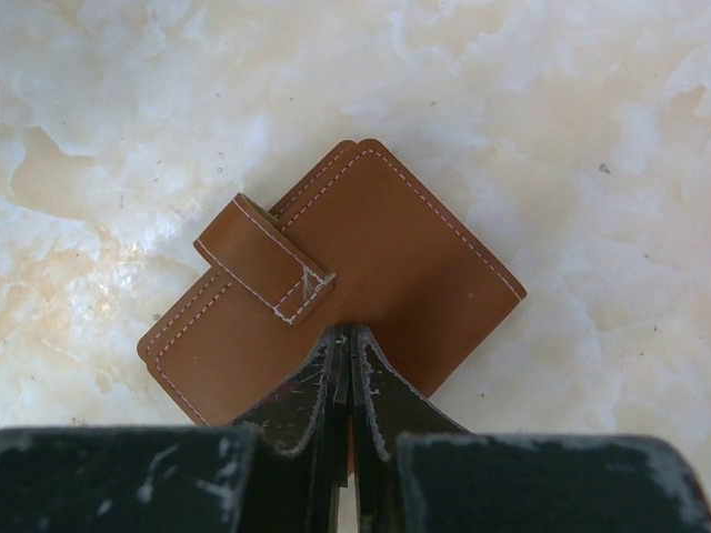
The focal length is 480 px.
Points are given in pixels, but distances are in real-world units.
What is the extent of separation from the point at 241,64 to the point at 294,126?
32 millimetres

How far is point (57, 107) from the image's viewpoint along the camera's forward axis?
0.184 metres

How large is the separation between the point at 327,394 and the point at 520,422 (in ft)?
0.303

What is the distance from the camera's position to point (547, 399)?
15.6cm

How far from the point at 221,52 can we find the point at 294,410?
150 millimetres

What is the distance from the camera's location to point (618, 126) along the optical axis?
166 millimetres

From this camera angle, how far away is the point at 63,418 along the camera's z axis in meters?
0.167

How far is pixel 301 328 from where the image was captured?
0.496ft

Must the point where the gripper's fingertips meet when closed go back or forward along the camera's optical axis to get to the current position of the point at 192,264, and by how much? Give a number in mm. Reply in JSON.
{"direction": "forward", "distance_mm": 22}

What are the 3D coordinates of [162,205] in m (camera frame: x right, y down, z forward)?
(-0.070, -0.022, 0.175)

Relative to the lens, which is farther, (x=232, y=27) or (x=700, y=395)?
(x=232, y=27)

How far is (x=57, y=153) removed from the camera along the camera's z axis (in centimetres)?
18.1

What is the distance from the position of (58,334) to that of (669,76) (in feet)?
0.775

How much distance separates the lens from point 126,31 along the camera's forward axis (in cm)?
18.6

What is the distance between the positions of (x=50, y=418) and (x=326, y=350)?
0.384 feet

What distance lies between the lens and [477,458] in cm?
3.2

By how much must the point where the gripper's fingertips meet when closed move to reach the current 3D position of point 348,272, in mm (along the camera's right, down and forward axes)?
(0, -20, 2)

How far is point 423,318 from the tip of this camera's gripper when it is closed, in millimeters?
24

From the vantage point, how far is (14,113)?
185mm

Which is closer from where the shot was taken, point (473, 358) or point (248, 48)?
point (473, 358)

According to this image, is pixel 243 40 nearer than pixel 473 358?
No

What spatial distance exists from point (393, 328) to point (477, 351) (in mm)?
31

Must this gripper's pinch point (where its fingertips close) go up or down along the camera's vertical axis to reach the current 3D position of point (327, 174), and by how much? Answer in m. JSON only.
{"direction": "up", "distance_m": 0.051}

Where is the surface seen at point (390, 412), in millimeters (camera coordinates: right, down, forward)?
(6, 25, 81)

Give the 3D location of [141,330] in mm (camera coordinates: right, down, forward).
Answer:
(-75, 23, 169)
